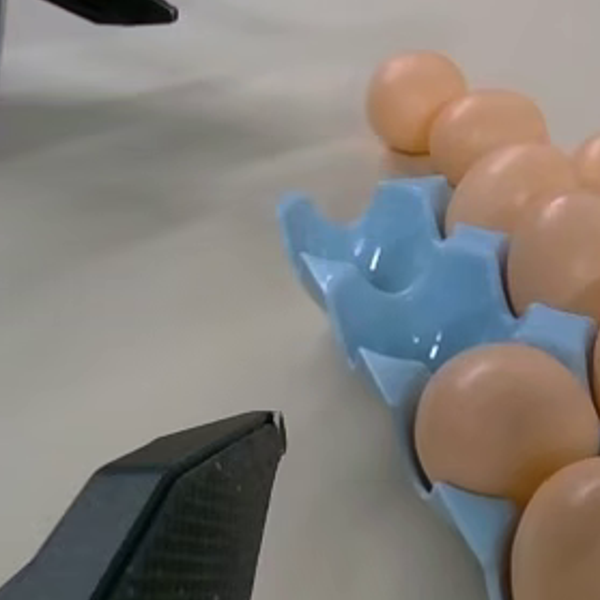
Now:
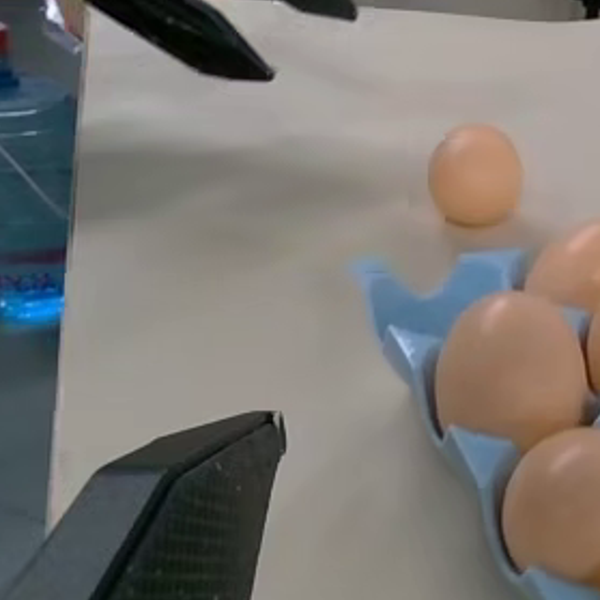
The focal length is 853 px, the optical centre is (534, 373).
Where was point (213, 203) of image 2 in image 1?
[137, 140]
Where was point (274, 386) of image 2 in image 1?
[195, 324]
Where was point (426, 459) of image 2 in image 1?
[341, 382]
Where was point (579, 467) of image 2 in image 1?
[487, 381]
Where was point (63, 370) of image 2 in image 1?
out of view
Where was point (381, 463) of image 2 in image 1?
[303, 392]
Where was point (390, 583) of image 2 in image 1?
[307, 507]
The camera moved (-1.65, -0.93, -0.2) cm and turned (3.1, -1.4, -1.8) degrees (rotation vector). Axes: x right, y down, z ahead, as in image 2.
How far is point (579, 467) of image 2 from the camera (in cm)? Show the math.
Match in image 1: (487, 381)
Lens distortion: small
Corrected for the turn = (487, 381) rotated by (-3.1, 1.4, 1.8) degrees = (507, 426)
Shift in x = 507 - 579 = -72 px
Pixels from centre = 507 - 534 = -27 px
Depth = (focal length · move right - pixels from centre · move ahead) / shift = (853 · (-1.65) - (-27) · (-0.2)) / (-72) = (-1407.45 - 5.4) / (-72) = -1412.85 / (-72) = 19.6 cm
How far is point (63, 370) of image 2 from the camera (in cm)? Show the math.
Match in image 1: out of view, so can't triangulate
Estimated depth ≈ 25.4 cm
